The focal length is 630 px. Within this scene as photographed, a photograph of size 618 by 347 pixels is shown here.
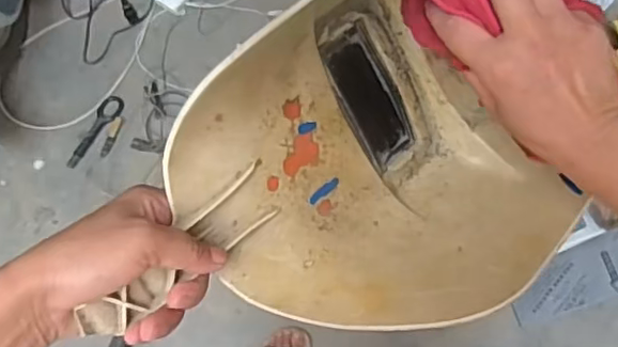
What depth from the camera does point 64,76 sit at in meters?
1.605

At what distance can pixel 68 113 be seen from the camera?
5.210 feet

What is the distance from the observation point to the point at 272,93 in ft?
1.369

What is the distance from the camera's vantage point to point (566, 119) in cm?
37.0

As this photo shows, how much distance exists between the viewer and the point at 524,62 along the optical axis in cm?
36.1

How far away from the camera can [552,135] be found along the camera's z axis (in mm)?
376

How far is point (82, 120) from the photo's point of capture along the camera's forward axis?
5.183ft

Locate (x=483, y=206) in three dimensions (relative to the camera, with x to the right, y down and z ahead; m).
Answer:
(0.133, 0.024, 0.472)

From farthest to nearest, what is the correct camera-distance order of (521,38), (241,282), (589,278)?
(589,278), (241,282), (521,38)

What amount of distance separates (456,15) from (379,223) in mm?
163

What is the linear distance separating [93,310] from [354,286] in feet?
0.534

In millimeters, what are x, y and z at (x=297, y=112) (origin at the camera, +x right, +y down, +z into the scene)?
(-6, -43, 437)

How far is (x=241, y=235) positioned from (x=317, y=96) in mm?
112

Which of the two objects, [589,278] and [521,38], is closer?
[521,38]

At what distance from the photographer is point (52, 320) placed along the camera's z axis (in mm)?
354

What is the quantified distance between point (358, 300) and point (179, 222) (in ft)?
0.416

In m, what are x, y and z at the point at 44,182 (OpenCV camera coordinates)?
(-0.612, 0.016, 1.527)

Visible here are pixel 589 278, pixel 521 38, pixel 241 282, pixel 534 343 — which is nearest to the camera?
pixel 521 38

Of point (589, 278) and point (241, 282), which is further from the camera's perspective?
point (589, 278)

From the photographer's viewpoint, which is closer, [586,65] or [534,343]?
[586,65]

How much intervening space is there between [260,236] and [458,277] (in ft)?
0.433

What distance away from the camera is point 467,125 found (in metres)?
0.507

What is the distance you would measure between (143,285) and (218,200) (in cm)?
6.6
